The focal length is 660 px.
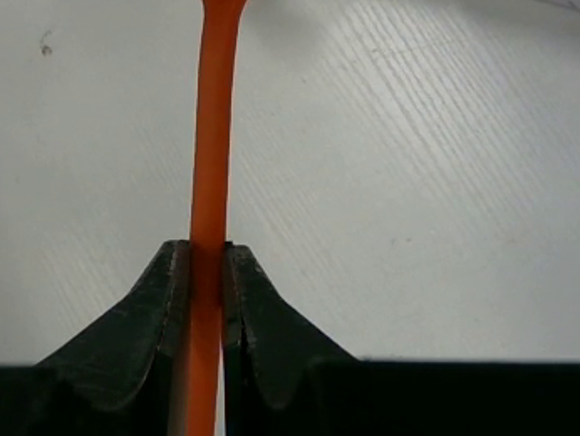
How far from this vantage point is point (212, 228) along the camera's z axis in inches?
5.48

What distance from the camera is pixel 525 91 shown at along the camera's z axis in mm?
380

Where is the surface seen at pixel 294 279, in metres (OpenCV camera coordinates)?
(0.001, 0.034, 0.380)

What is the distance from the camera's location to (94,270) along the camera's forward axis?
15.39 inches

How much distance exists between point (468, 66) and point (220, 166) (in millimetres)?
284

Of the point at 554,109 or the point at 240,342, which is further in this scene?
the point at 554,109

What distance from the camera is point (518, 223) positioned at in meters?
0.373

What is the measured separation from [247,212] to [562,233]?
6.66 inches

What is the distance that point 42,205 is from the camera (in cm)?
39.8

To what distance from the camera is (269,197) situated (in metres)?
0.386

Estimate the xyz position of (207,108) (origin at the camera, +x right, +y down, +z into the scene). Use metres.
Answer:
(-0.017, -0.022, 0.131)

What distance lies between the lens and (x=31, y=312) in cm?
39.2

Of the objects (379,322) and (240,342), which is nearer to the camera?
(240,342)

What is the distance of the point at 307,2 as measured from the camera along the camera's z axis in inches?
15.59

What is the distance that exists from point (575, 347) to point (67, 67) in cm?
33.3

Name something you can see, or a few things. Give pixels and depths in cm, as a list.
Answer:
- red-orange spoon [212, 101]: 13.0 cm

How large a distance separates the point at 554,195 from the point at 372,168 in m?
0.096
